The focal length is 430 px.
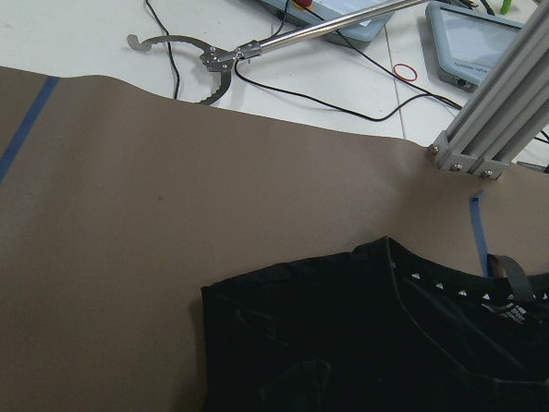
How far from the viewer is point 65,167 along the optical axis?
33.6cm

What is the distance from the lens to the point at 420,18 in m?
0.820

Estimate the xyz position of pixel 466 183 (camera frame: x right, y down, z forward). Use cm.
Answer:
(18.5, -2.2, 41.8)

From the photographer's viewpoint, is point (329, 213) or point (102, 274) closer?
point (102, 274)

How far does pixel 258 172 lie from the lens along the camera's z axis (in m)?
0.376

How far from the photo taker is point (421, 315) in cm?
31.8

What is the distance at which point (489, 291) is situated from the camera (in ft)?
1.137

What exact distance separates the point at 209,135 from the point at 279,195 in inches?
3.41

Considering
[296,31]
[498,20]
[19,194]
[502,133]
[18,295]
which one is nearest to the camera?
[18,295]

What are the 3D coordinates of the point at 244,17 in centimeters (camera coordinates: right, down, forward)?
(-4.9, -30.6, 70.1)

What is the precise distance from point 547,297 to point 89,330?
1.165 feet

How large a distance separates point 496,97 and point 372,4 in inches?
18.67

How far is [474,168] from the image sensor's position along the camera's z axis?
416 mm

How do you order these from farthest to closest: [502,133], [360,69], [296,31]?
[360,69], [296,31], [502,133]

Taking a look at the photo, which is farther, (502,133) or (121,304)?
(502,133)

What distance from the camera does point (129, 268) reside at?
0.299 m

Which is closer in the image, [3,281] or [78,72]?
[3,281]

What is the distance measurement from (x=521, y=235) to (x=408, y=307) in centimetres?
15.6

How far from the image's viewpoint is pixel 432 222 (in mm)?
384

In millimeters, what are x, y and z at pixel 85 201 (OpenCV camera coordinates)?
(-143, -3, 322)

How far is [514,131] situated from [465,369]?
0.210 metres

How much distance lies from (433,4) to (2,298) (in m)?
0.819

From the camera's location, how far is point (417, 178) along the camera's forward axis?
41.0cm
